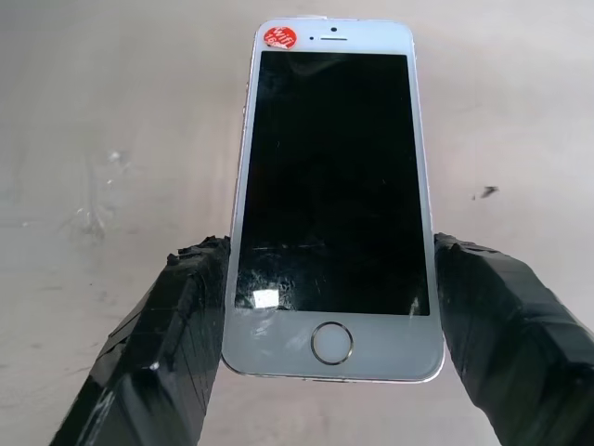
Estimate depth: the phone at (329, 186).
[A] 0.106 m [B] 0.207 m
A
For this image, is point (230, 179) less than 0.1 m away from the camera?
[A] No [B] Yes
A
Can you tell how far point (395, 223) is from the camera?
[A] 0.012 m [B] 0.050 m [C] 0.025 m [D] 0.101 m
D
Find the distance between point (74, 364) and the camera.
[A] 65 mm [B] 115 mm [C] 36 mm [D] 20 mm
B
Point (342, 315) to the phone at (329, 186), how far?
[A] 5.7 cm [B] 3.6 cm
B
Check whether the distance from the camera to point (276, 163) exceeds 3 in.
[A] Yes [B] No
A
